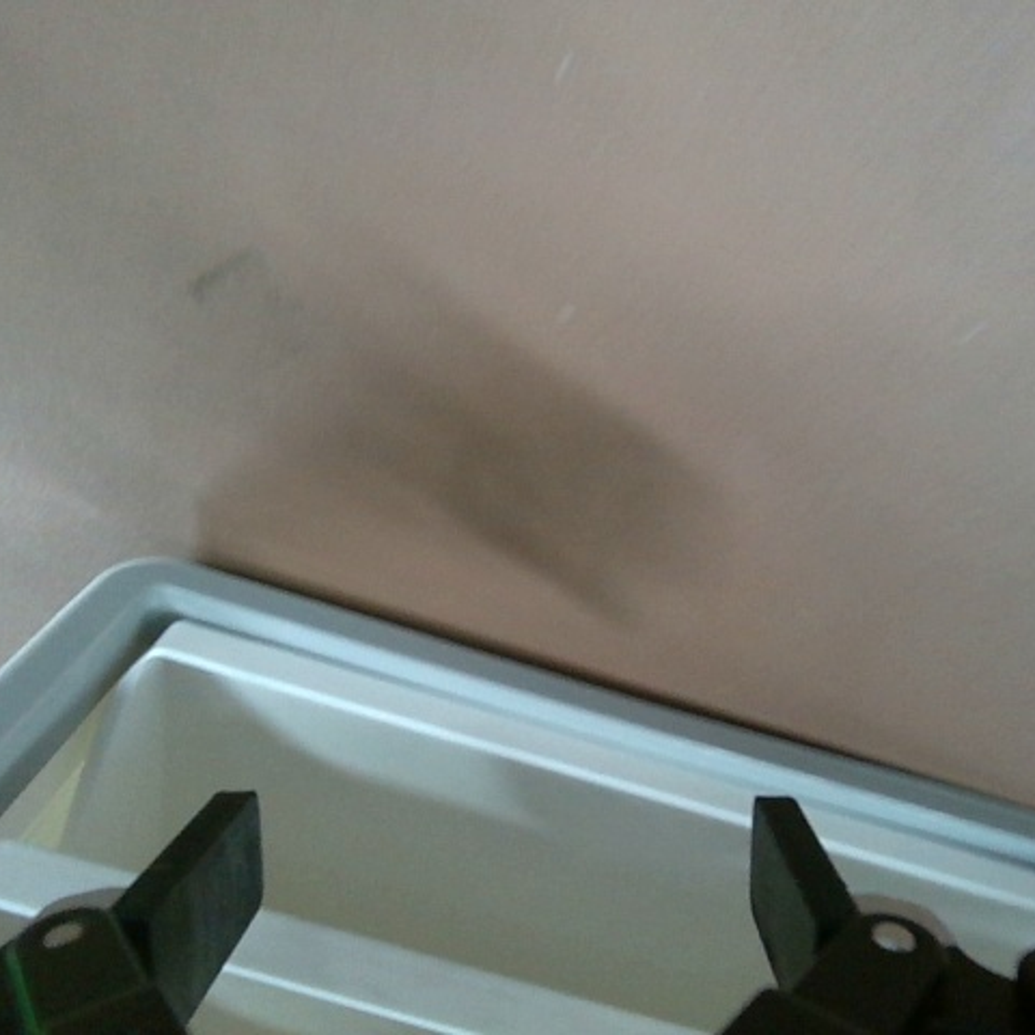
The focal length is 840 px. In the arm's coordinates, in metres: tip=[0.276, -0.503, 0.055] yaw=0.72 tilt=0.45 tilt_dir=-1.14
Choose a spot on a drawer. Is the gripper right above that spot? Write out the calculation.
Drawer: pixel (574, 695)
Going straight down, the gripper lands at: (551, 644)
Error right in the picture ≈ 0.007 m
Error up in the picture ≈ -0.010 m
Picture right, in the arm's axes = (cos(yaw), sin(yaw)) = (cos(0.72), sin(0.72)) = (0.752, 0.659)
Picture up, in the arm's axes = (-sin(yaw), cos(yaw)) = (-0.659, 0.752)
Move = error right × picture right + error up × picture up = 0.007 × (0.752, 0.659) + (-0.010) × (-0.659, 0.752) = (0.012, -0.003) m
Goal = tip + move = (0.276, -0.503) + (0.012, -0.003) = (0.288, -0.506) m
Distance to move = √(0.012² + (-0.003)²) = 0.012 m
Lined up (within 0.02 m)? 0.012 < 0.02, so yes
